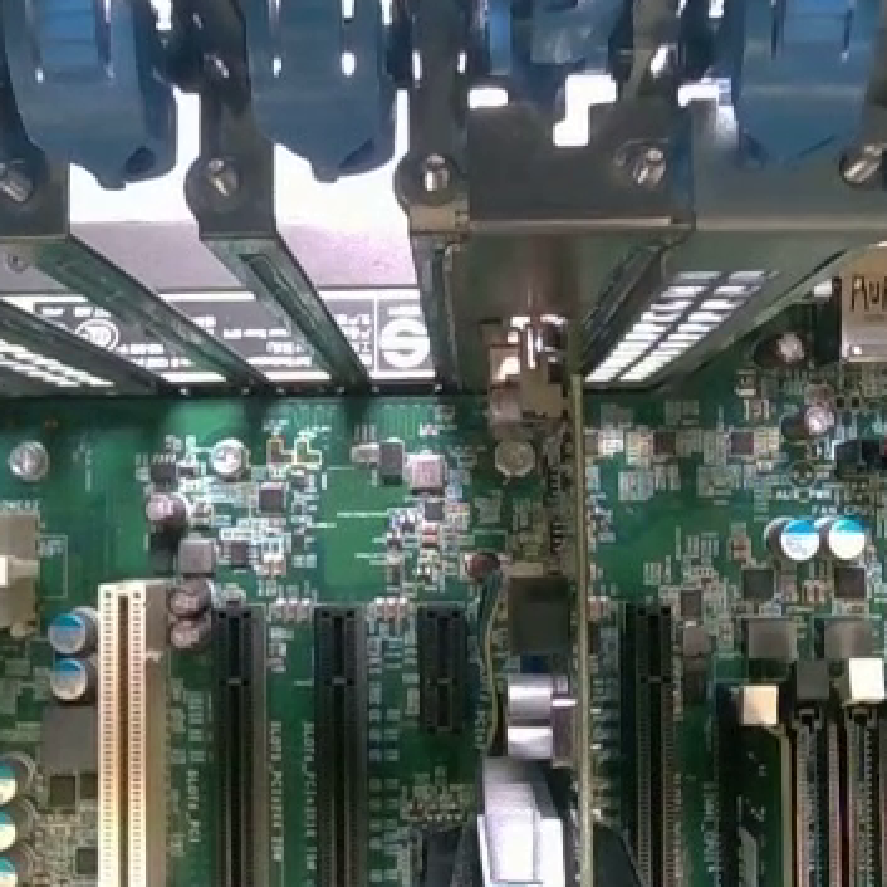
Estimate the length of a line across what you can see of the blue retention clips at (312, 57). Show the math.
Physical size ≈ 1.1 cm
Endpoints: (250, 63), (383, 51)
Size in pixels = √((383 - 250)² + (63 - 51)²) = 134 px
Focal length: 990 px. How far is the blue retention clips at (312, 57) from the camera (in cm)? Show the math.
Distance = focal length × physical size / size in pixels = 990 × 1.1 / 134 = 8.1 cm
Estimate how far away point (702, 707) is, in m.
0.201
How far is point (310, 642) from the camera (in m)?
0.203
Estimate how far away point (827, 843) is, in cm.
19.5
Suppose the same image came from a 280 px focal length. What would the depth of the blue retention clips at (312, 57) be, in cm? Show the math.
Distance = focal length × physical size / size in pixels = 280 × 1.1 / 134 = 2.3 cm
